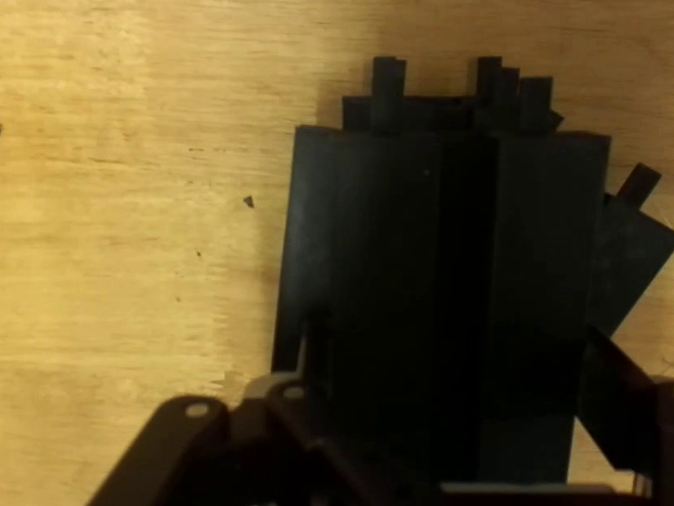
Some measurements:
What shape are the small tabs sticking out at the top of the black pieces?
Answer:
The tabs are rectangular.
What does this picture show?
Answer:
A pile of flat black pieces with small tabs lies on a light wooden surface, with dark gripper parts at the bottom edge.
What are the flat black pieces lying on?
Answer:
They are lying on a light wooden surface.
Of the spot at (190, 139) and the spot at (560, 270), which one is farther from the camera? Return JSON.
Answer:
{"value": "spot at (190, 139)"}
